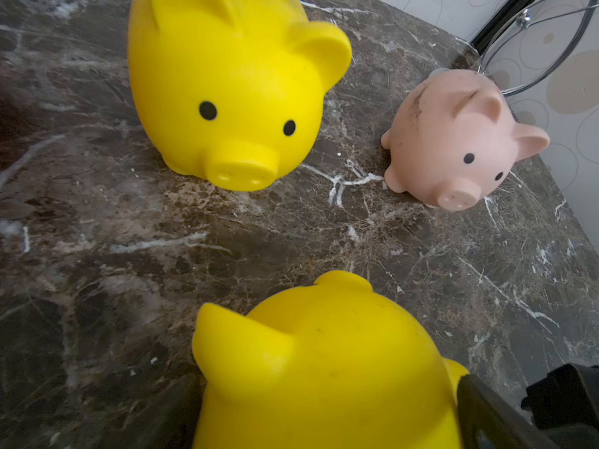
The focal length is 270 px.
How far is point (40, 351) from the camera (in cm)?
11.6
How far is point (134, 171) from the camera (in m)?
0.162
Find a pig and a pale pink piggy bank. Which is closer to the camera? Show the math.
Pig: pixel (235, 68), depth ≈ 11.0 cm
Pale pink piggy bank: pixel (456, 140), depth ≈ 20.4 cm
Comparison: 11.0 < 20.4
Answer: pig
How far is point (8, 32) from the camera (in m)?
0.157
